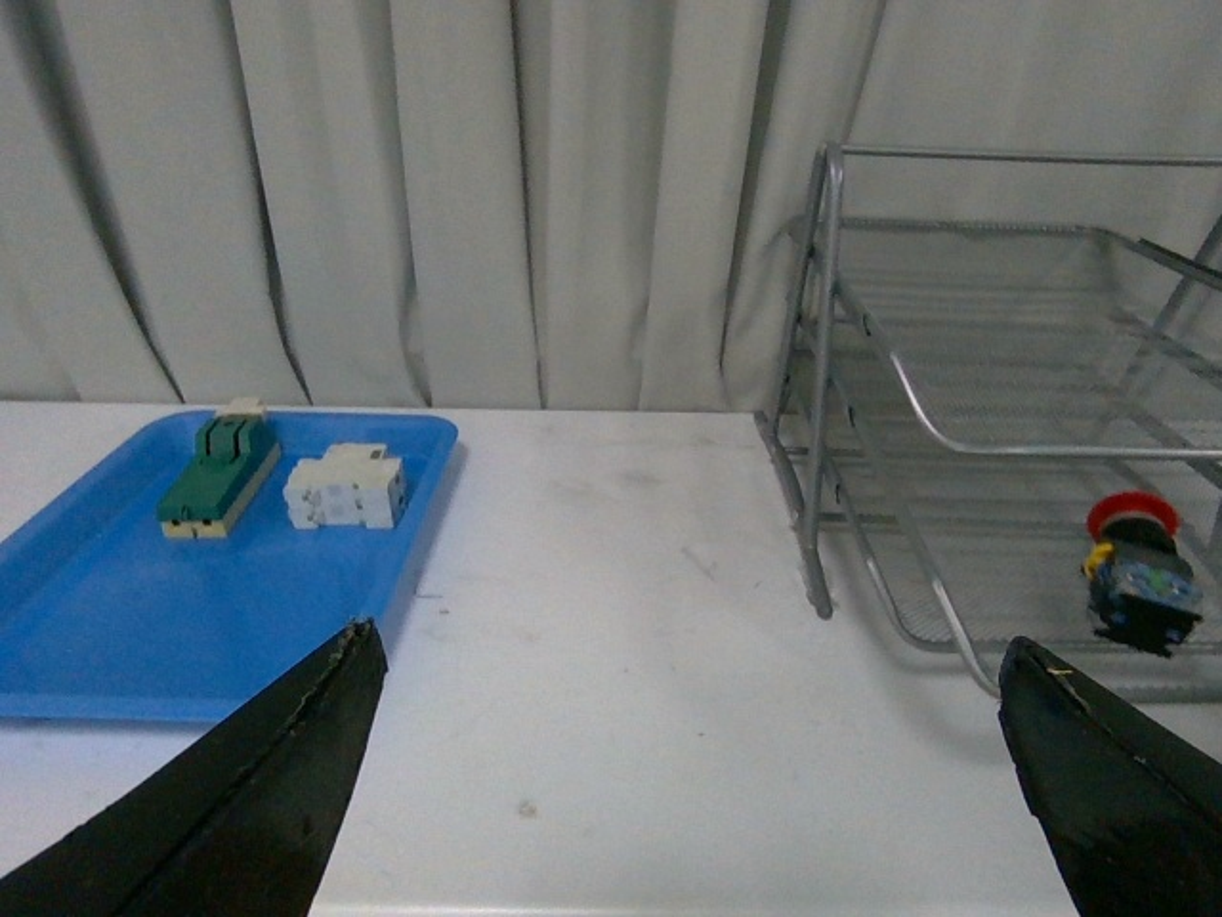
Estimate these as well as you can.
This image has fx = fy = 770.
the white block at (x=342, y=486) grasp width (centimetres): 9
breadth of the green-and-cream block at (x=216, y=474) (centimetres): 6
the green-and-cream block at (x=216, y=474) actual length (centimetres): 12
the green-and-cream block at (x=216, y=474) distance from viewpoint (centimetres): 58
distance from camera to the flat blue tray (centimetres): 50
